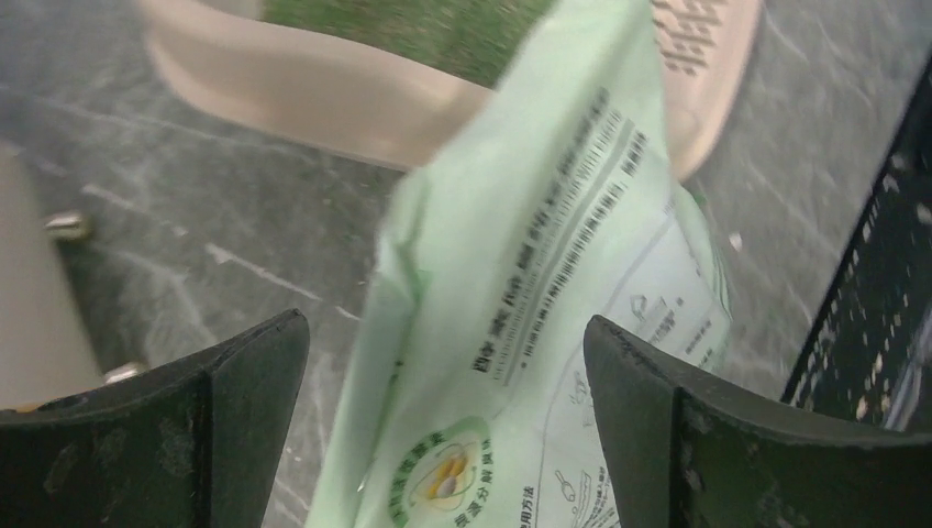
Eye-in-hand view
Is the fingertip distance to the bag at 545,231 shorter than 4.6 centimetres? No
